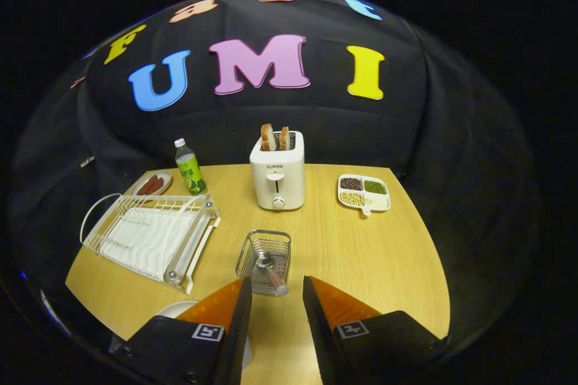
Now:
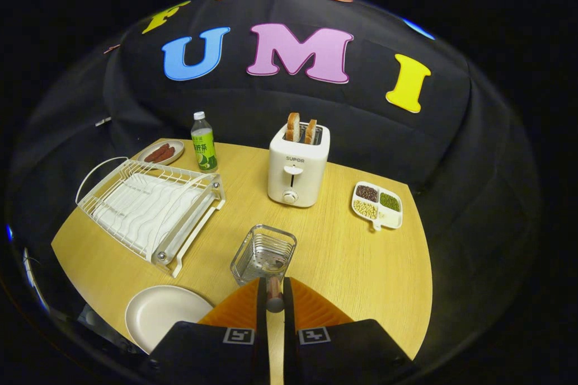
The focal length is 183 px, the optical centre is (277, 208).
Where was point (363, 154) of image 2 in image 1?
[341, 149]
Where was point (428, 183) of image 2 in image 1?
[410, 163]
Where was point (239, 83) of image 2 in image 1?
[209, 104]
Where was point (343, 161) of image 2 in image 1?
[322, 159]
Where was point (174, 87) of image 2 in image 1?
[149, 118]
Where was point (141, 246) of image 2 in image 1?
[151, 271]
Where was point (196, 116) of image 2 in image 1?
[177, 143]
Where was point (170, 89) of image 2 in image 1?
[145, 121]
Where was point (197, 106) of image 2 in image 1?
[175, 133]
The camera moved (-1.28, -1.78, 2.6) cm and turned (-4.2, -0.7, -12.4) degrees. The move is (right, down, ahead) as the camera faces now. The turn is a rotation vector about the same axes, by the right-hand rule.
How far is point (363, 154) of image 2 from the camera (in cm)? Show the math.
Same point in image 1: (341, 149)
Lens distortion: too large to triangulate
Depth ≈ 63.8 cm
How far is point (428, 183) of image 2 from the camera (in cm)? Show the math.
Same point in image 1: (410, 163)
Lens distortion: too large to triangulate
Depth ≈ 64.2 cm
